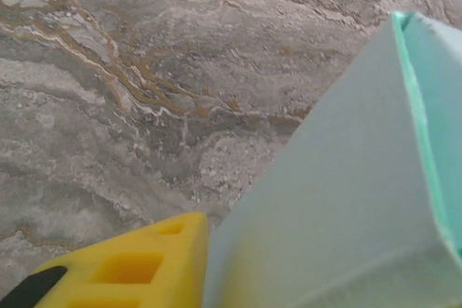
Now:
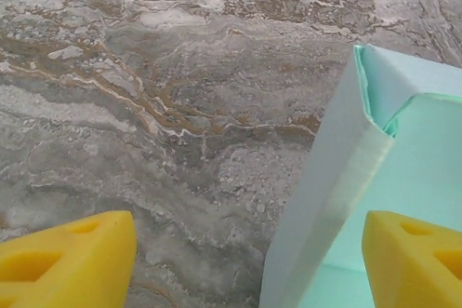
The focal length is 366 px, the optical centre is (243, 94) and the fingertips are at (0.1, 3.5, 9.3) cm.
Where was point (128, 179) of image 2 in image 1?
[89, 161]
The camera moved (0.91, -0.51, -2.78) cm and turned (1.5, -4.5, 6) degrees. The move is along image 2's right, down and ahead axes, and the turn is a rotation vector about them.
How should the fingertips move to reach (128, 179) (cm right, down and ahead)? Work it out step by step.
Same point in image 1: (89, 161)
Lens distortion: small
Without the rotation = (89, 161) rotated by (-1.5, 4.5, -6) degrees = (129, 183)
Disparity in y = 183 - 179 = 4 px, too small to triangulate
Estimated depth: about 16.2 cm
Right of the camera = (x - centre x) * depth / focal length = (128 - 243) * 16.2 / 366 = -5.1 cm
Down from the camera = (y - centre y) * depth / focal length = (179 - 94) * 16.2 / 366 = 3.8 cm
Offset = (right, down, depth) - fingertips = (-5.1, 3.8, 16.2) - (0.1, 3.5, 9.3) = (-5.2, 0.3, 6.9) cm
If I closed now, would that point be between the fingertips? no
